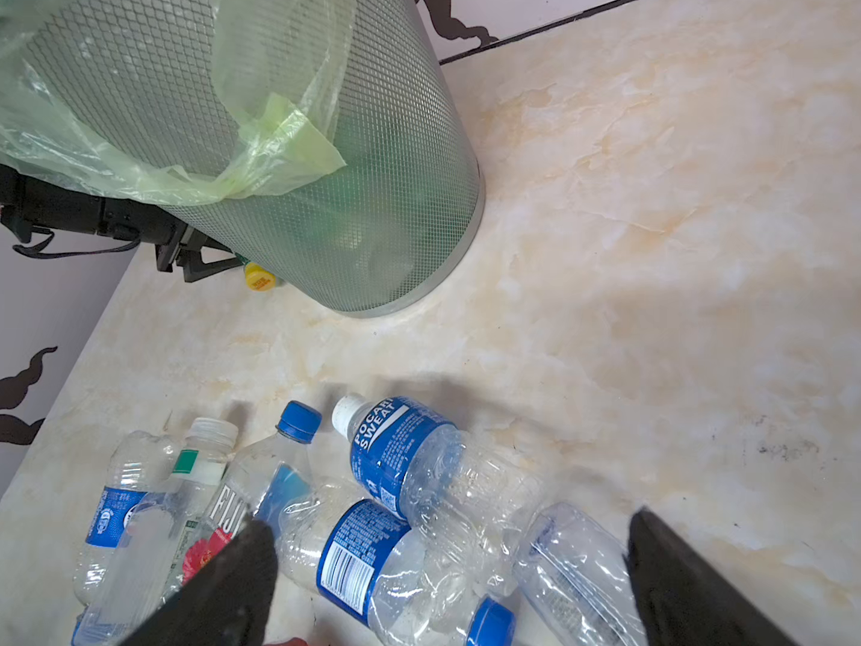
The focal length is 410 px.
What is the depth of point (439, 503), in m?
0.24
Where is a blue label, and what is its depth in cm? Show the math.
Location: (368, 532)
Endpoints: (326, 543), (382, 568)
Size in the image = √((382 − 326)² + (568 − 543)²) = 61 px
Actual size ≈ 3.8 cm
Depth = focal length × actual size / size in the image = 410 × 3.8 / 61 = 25.5 cm
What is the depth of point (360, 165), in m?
0.25
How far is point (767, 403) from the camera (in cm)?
22.8
